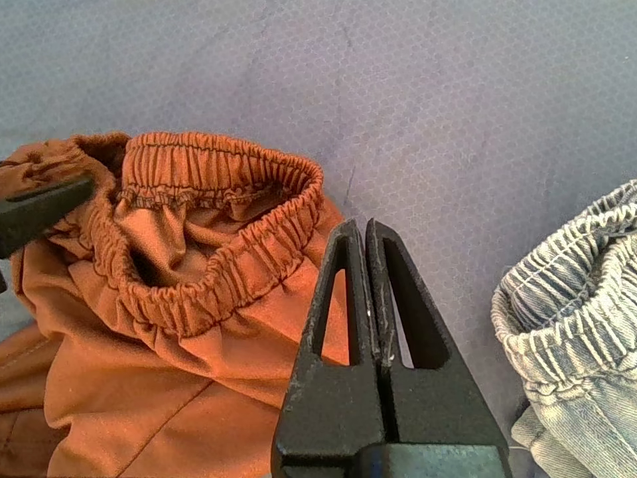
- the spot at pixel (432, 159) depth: 32.9 cm
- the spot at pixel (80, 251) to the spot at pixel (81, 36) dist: 23.0 cm
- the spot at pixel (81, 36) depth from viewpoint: 37.7 cm
